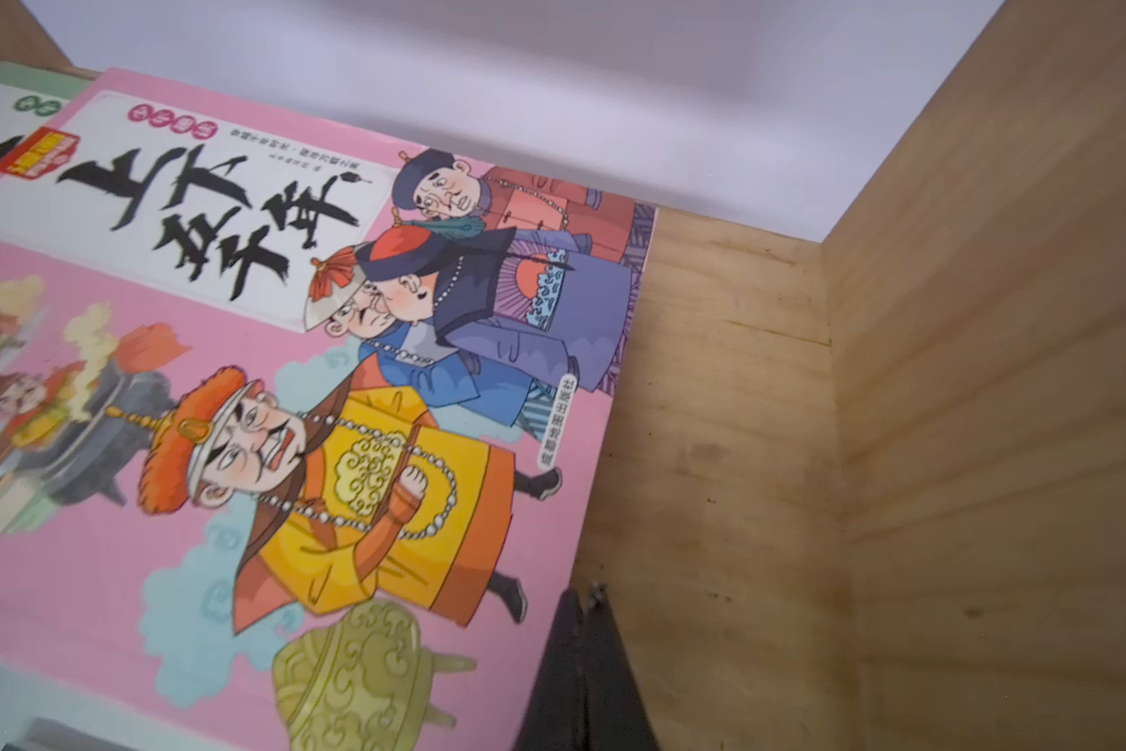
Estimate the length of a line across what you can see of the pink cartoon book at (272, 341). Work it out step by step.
True span ≈ 18.1 cm
Opposite edges: (177, 722), (327, 122)
Apparent span = √((327 − 177)² + (722 − 122)²) = 618 px
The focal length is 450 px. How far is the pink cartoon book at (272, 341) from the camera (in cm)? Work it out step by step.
Distance from the camera = focal length × true span ÷ apparent span = 450 × 18.1 ÷ 618 = 13.2 cm
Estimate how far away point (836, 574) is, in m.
0.140
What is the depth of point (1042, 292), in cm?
9.6
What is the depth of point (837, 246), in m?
0.193
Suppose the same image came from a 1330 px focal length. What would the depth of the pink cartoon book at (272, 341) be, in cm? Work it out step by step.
Distance from the camera = focal length × true span ÷ apparent span = 1330 × 18.1 ÷ 618 = 39.0 cm
